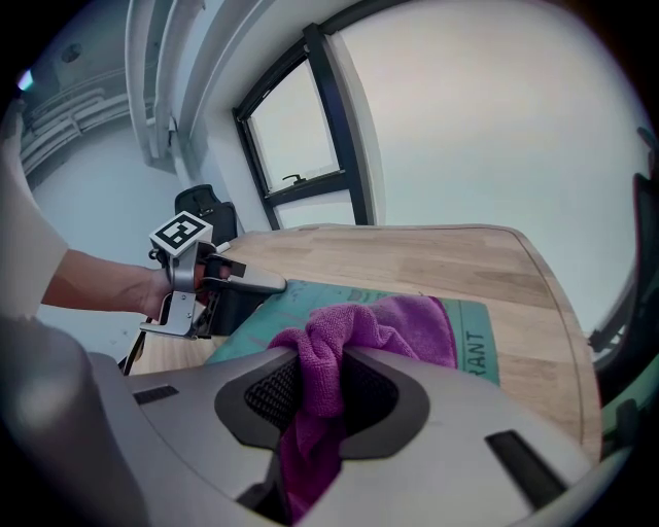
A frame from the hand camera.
How much more distant than the cloth at [355, 341] is point [186, 299]? No need to be exact. 5 cm
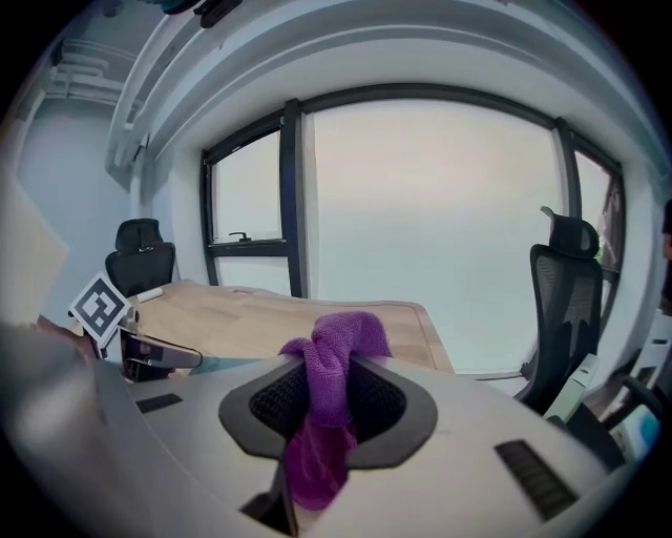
How much more distant than the desk at [261, 312] is point [288, 214]? No need to be exact. 35 cm
